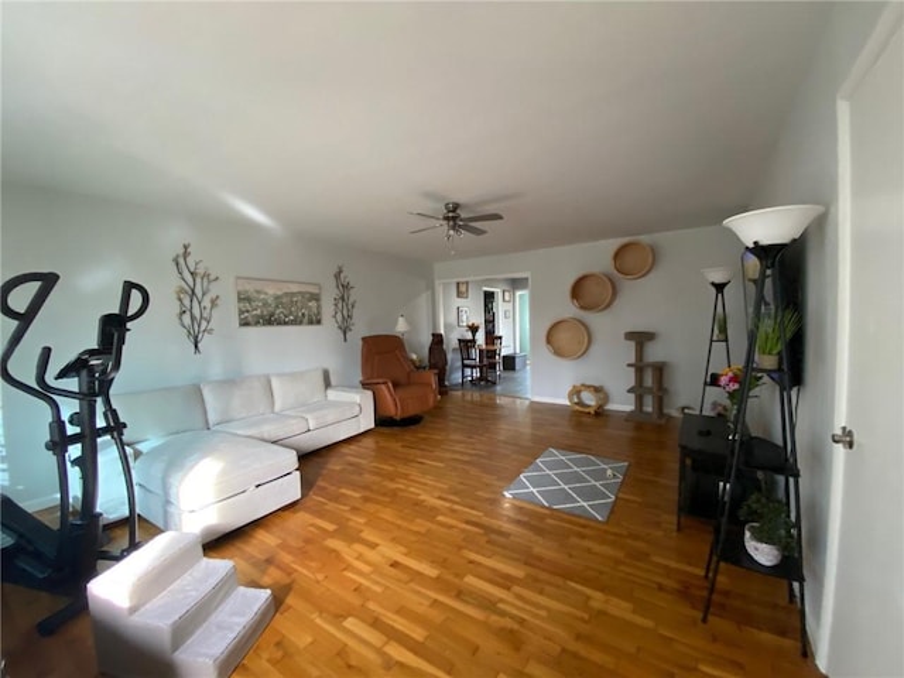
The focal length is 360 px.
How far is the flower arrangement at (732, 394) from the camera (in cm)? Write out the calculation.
Opposite edges: (731, 365), (731, 417)
True size ~ 30.1 cm
Size in pixels = 417 - 365 = 52 px
Distance = focal length * true size / size in pixels = 360 * 30.1 / 52 = 208.4 cm
